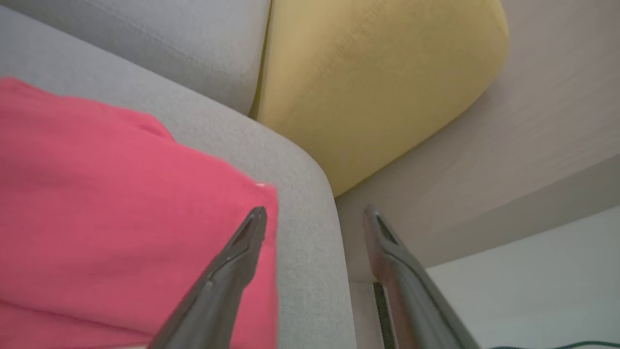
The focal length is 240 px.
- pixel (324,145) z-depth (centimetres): 48.5
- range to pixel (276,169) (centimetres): 33.8
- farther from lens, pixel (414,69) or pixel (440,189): pixel (440,189)
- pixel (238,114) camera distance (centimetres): 36.0
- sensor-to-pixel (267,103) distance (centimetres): 47.9
